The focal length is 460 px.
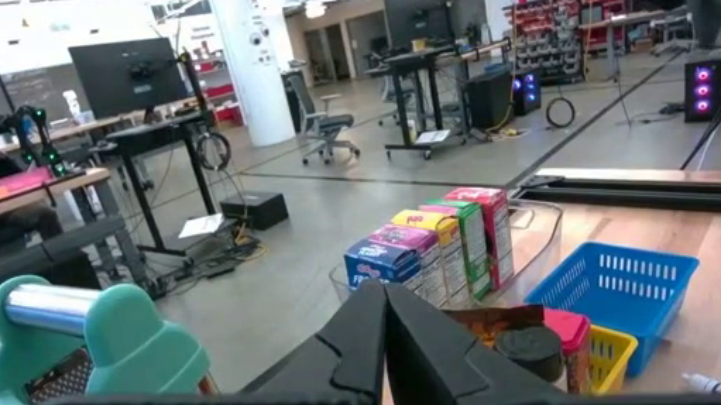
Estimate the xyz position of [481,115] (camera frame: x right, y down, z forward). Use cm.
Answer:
(101.9, -73.4, 392.9)

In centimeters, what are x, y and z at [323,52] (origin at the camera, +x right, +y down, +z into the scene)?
(-39.8, -160.1, 495.2)

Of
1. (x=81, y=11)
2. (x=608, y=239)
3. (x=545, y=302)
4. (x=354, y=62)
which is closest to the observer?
(x=545, y=302)

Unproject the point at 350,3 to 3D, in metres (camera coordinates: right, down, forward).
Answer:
(-0.107, -2.060, 4.810)

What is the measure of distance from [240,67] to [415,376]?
15.253 ft

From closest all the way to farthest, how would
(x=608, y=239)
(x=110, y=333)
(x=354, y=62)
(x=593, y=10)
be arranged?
1. (x=110, y=333)
2. (x=608, y=239)
3. (x=593, y=10)
4. (x=354, y=62)

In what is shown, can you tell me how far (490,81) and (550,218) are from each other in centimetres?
328.6

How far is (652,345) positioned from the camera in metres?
0.41

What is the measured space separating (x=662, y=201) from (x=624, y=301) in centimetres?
25.2

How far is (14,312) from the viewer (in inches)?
9.60

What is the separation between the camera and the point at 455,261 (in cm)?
51.7

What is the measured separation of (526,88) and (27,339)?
4351 mm

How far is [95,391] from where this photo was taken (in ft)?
0.64

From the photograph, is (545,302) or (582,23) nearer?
(545,302)

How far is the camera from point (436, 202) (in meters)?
0.56

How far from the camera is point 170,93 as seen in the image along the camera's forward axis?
2.15 metres

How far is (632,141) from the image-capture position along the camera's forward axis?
299.1 cm

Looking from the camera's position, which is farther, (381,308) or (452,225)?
(452,225)

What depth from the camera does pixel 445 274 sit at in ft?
1.65

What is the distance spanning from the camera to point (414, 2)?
3520 mm

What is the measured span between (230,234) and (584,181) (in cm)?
267.1

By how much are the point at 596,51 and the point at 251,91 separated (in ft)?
11.00

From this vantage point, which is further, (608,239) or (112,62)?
(112,62)
